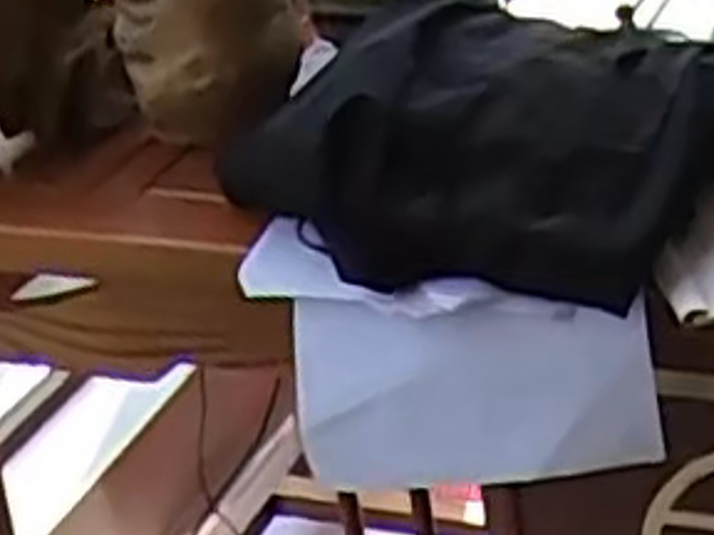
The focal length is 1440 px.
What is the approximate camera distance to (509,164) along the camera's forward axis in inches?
31.26

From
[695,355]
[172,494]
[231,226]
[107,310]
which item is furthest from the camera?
[172,494]

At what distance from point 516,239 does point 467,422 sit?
0.11m

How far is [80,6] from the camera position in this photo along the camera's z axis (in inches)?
45.71

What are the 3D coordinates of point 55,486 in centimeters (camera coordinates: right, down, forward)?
(-33.3, 24.4, 165.7)

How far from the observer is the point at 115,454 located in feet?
5.29

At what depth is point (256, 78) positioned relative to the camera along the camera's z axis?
3.186ft

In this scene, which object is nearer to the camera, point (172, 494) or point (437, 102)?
point (437, 102)

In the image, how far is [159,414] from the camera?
1.56 metres

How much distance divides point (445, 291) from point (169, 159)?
1.005 ft

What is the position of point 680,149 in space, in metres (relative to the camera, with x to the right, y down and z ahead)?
(0.186, -0.068, 0.817)

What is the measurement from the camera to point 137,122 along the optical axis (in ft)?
3.38

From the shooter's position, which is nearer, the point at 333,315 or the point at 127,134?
the point at 333,315

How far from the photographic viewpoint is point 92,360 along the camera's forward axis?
103.4 centimetres

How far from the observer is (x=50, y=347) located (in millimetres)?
1040

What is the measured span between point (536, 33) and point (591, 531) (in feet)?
1.29

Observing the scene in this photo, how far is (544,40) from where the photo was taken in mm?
924

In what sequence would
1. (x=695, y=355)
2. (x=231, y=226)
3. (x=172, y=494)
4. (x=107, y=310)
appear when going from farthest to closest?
(x=172, y=494), (x=107, y=310), (x=231, y=226), (x=695, y=355)

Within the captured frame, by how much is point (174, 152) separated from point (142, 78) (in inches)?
2.20

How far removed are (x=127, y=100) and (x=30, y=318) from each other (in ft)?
0.55

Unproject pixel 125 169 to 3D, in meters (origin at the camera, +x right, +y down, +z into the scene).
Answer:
(-0.165, -0.071, 1.054)

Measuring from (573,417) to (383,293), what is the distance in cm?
12.6

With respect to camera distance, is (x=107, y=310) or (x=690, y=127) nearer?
(x=690, y=127)
